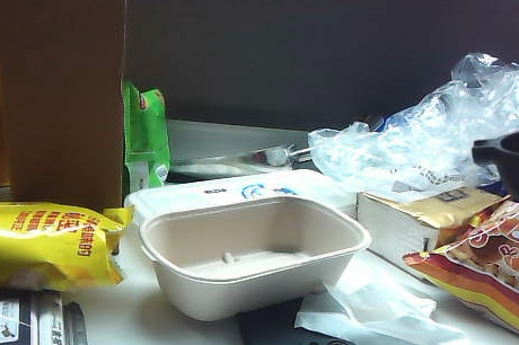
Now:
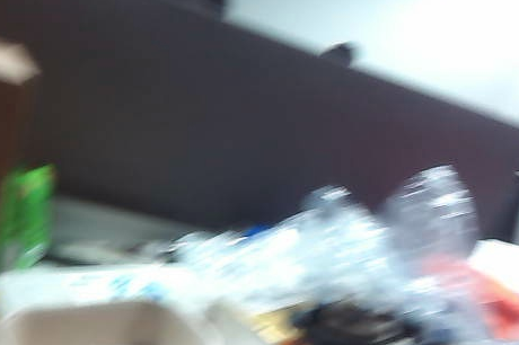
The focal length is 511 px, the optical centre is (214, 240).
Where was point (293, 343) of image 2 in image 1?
[459, 228]
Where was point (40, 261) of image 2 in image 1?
[165, 181]
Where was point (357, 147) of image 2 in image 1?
[506, 3]
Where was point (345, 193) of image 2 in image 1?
[496, 64]
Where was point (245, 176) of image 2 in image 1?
[372, 62]
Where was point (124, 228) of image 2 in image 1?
[246, 141]
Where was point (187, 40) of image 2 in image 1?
out of view
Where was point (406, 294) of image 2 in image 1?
out of view
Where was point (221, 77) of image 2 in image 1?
out of view
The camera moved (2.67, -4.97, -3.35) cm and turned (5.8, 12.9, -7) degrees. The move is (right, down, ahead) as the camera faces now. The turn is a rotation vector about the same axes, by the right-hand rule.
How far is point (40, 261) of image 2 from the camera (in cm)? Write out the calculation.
In image 1: (165, 181)
Lens distortion: small
With the camera's turn undone = (165, 181) rotated by (-5.8, -12.9, 7) degrees = (50, 219)
Disparity in y = 219 - 261 = -42 px
Pixels from centre = 219 - 240 = -21 px
Depth = (focal length * move down - pixels from centre * move ahead) / disparity = (511 * (-4.97) - (-21) * (-3.35)) / (-42) = (-2539.67 - 70.35) / (-42) = -2610.02 / (-42) = 62.1 cm
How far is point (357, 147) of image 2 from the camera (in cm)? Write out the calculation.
In image 1: (506, 3)
Lens distortion: small
With the camera's turn undone = (506, 3) rotated by (-5.8, -12.9, 7) degrees = (381, 108)
Disparity in y = 108 - 147 = -39 px
Pixels from centre = 108 - 240 = -132 px
Depth = (focal length * move down - pixels from centre * move ahead) / disparity = (511 * (-4.97) - (-132) * (-3.35)) / (-39) = (-2539.67 - 442.2) / (-39) = -2981.87 / (-39) = 76.5 cm
